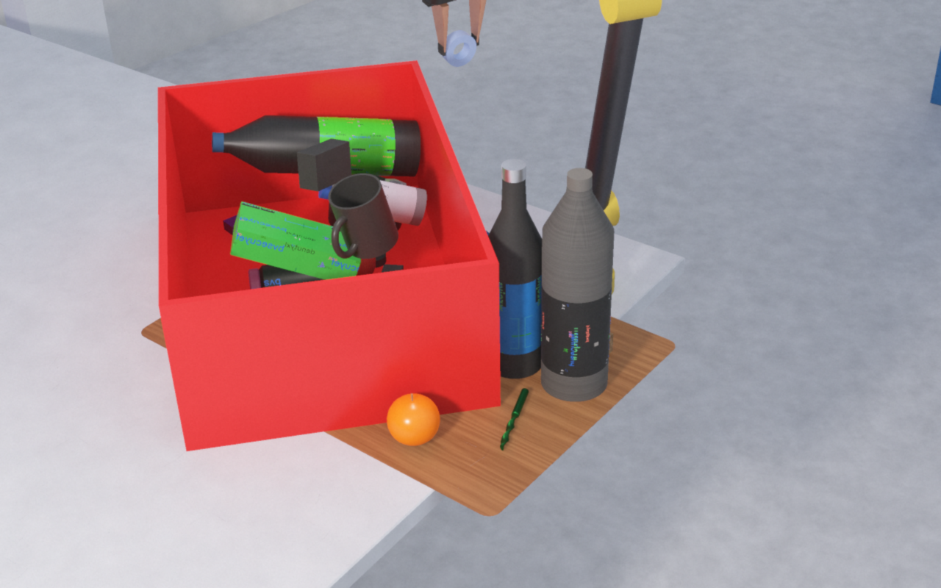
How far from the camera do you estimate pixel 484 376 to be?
5.455 feet

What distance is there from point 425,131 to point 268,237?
357mm

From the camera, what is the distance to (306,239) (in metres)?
1.785

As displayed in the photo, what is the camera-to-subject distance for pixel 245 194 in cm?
211.7

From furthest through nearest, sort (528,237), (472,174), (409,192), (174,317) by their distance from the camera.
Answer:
1. (472,174)
2. (409,192)
3. (528,237)
4. (174,317)

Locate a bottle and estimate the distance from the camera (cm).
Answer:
(298, 133), 197.0 cm

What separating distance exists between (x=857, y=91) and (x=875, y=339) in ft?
4.656

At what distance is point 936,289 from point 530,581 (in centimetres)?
147.4

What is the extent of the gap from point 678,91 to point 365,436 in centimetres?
301.3

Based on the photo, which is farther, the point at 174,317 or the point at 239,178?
the point at 239,178

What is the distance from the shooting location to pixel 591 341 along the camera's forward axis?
1648 mm

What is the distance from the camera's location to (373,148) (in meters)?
1.997

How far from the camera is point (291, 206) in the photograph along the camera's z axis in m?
2.122

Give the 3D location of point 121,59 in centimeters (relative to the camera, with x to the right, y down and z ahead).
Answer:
(-122.4, -82.4, 461.4)

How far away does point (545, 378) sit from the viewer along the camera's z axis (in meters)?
1.706

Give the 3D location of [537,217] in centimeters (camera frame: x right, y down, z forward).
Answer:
(10.7, -12.2, 208.4)

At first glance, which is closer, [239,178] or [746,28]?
[239,178]

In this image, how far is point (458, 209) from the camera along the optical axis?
176.1 cm
